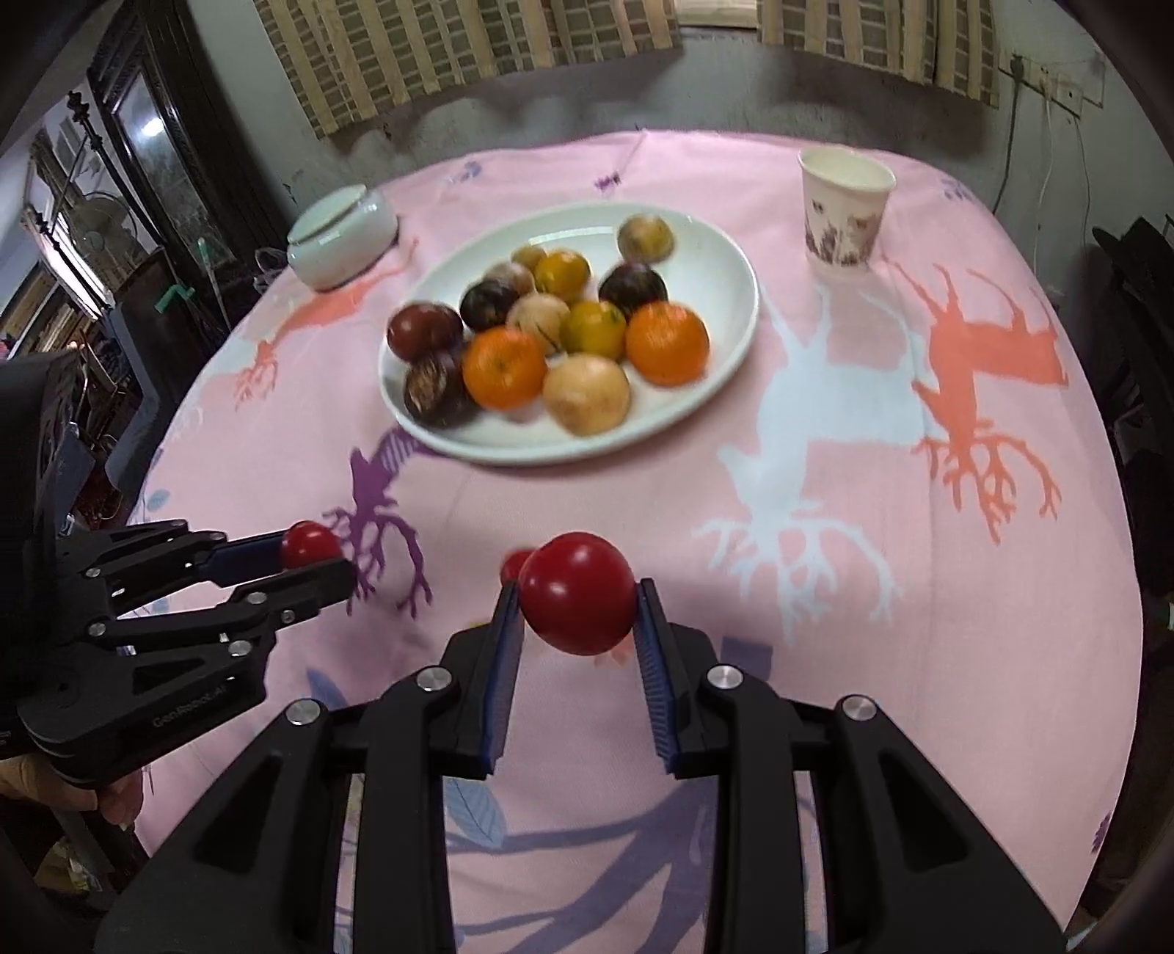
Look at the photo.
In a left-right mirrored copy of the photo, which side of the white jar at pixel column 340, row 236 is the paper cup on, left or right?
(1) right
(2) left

2

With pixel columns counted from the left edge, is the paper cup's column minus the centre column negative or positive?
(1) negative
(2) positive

2

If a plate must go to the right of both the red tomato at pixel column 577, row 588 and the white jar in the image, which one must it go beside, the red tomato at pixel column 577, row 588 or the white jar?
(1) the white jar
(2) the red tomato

2

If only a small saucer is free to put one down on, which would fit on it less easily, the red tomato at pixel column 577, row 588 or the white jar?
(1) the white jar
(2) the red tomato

1

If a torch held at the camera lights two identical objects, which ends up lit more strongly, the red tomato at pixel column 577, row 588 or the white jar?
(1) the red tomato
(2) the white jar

1

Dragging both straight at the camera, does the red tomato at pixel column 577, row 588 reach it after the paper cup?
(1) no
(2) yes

1

